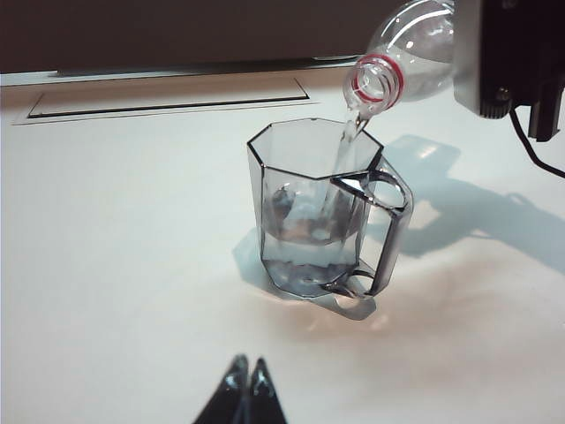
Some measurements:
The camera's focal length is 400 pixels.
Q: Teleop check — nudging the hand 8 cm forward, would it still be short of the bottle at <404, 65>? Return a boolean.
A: True
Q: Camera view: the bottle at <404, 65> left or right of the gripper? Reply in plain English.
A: Horizontally, the bottle at <404, 65> is offset from the gripper to the right.
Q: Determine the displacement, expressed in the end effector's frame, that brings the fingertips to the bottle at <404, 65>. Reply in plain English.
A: Using the gripper's own axes, the move from the fingertips to the bottle at <404, 65> is 7.9 cm right, 3.8 cm up and 20.2 cm forward.
